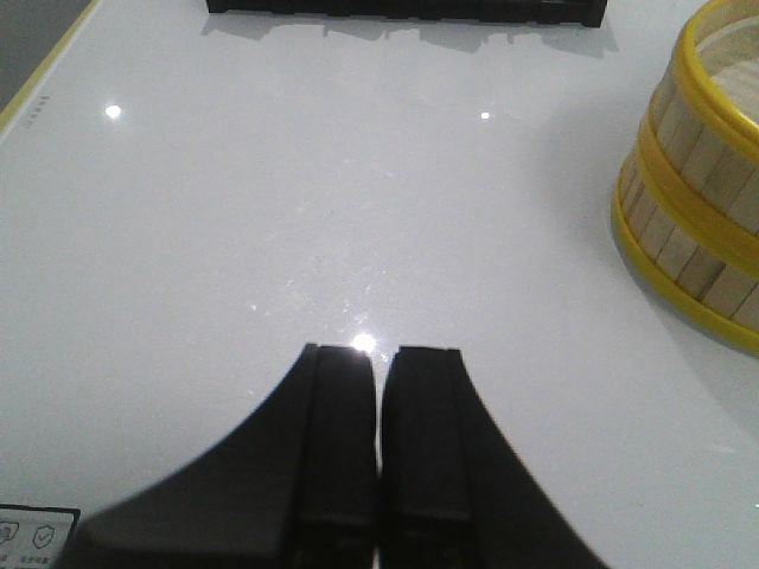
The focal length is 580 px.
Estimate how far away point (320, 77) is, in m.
0.53
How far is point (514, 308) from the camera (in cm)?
36.9
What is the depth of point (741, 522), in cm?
28.8
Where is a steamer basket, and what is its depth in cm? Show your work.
Location: (686, 198)
Edges: (686, 25), (686, 312)
Apparent size = 312 - 25 = 287 px
Physical size ≈ 17.2 cm
Distance = focal length × physical size / apparent size = 580 × 17.2 / 287 = 34.8 cm
